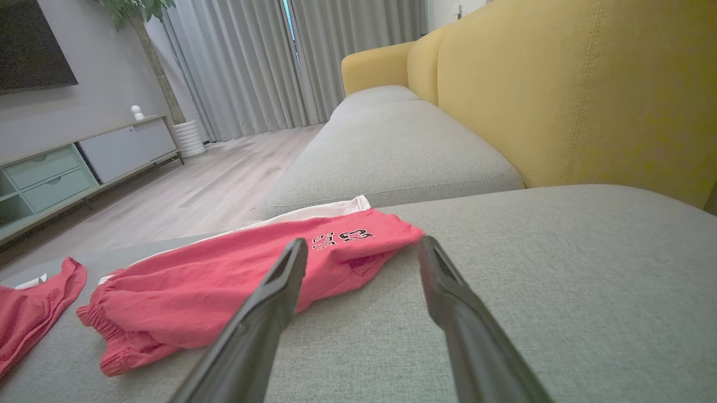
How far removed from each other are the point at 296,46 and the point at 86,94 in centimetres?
203.9

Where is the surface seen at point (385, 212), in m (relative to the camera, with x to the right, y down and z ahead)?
(0.037, -0.017, 0.387)

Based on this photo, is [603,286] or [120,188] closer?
[603,286]

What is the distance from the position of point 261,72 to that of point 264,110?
427mm

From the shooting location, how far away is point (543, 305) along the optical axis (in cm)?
20.1

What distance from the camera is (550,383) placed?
15.5 cm

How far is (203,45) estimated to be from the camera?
313.1cm

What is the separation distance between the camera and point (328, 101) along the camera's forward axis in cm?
337.3

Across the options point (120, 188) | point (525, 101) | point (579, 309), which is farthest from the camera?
point (120, 188)

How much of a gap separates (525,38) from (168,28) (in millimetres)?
4028

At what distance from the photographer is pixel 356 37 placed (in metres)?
3.034

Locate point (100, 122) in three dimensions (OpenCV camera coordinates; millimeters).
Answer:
(-2175, -862, 2240)

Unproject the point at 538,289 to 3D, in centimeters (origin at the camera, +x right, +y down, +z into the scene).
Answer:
(14.0, 5.1, 21.4)

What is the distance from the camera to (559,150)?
0.474 m

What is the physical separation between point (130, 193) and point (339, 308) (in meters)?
2.640

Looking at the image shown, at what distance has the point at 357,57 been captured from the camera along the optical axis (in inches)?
96.11

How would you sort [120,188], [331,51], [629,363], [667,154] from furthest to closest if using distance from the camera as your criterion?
[331,51]
[120,188]
[667,154]
[629,363]

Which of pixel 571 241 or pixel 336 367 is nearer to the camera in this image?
pixel 336 367

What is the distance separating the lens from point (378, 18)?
2.942 m

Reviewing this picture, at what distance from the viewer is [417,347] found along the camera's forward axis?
18.7 centimetres

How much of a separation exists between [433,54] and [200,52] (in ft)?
10.107

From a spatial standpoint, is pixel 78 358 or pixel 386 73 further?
pixel 386 73

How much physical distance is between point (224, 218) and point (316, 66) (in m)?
2.549
